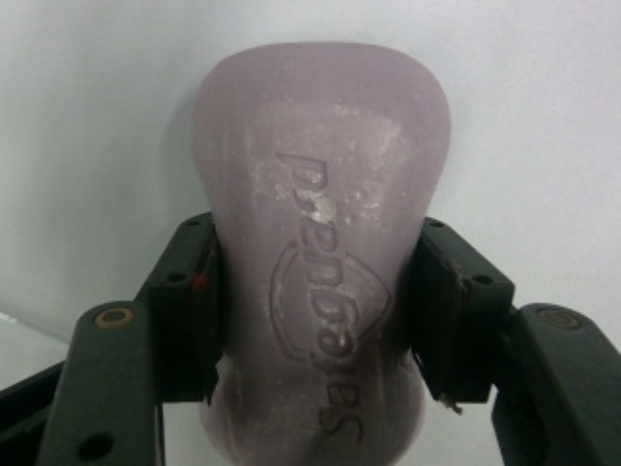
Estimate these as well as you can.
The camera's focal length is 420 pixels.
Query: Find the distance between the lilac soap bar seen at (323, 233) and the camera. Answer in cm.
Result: 6.9
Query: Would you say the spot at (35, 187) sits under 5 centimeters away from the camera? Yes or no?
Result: no
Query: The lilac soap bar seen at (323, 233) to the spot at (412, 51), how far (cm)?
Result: 5.8
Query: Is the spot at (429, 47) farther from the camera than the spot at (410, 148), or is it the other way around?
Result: spot at (429, 47)
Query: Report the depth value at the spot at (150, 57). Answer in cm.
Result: 9.7
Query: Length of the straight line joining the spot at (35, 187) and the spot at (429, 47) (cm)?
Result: 10.4
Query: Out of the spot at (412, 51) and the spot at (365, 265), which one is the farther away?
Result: spot at (412, 51)
